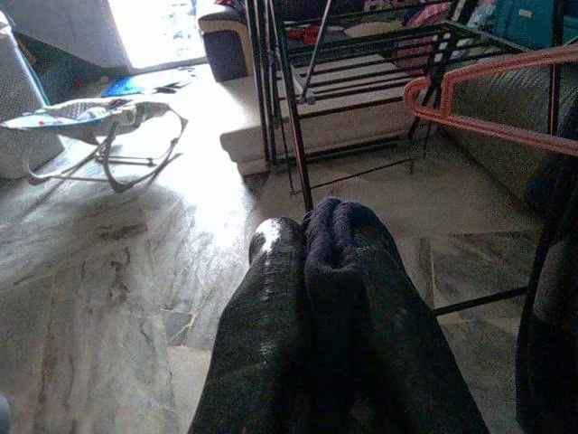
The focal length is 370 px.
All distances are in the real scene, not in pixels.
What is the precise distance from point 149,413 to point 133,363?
127 mm

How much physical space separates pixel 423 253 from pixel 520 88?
0.49 metres

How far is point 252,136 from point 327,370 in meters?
1.22

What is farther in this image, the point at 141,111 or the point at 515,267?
the point at 141,111

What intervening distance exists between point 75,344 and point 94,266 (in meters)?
0.25

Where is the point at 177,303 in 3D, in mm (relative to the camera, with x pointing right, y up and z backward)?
(-294, -219, -931)

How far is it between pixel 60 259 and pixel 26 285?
0.11 meters

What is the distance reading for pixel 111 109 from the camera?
132.3cm

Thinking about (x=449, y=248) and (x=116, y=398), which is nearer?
(x=116, y=398)

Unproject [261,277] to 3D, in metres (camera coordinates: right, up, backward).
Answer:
(-0.006, -0.011, -0.066)

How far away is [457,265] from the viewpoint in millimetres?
934

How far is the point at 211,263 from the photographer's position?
1024 millimetres

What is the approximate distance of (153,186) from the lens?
1338mm

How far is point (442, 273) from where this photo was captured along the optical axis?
91.9 centimetres

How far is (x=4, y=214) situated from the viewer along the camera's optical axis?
50.52 inches

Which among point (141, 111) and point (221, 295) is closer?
point (221, 295)

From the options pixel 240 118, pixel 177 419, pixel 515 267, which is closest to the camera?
pixel 177 419

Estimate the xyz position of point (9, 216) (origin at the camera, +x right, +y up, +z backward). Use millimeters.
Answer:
(-993, 2, -1272)

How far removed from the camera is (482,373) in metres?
0.73

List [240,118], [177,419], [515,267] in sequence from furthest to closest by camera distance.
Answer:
[240,118], [515,267], [177,419]

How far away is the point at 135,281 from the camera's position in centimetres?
99.4

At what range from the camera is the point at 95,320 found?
0.91 meters

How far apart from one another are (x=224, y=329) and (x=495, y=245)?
1068 millimetres
